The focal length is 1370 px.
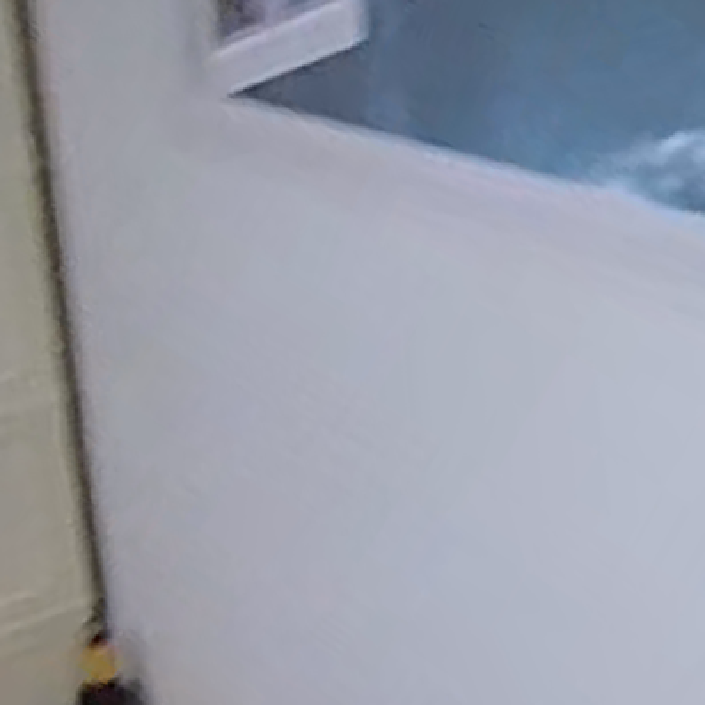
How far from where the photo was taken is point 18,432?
4.694ft

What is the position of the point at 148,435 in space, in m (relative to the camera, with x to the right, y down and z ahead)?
(-0.216, 0.088, 1.491)

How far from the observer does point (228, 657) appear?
4.937 ft

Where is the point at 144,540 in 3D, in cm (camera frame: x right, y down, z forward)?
(-22.0, 20.0, 149.9)

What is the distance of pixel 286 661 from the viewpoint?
59.54 inches

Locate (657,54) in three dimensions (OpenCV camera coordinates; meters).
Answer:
(0.163, -0.159, 0.717)

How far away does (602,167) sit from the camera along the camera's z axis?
30.59 inches

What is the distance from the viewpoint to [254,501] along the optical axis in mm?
1503

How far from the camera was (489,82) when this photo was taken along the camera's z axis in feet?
2.849

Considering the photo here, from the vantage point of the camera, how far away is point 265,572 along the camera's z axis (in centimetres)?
151.3

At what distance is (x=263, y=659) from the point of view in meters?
1.511

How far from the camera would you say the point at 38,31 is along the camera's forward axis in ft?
4.347

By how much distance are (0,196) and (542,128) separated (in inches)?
26.08
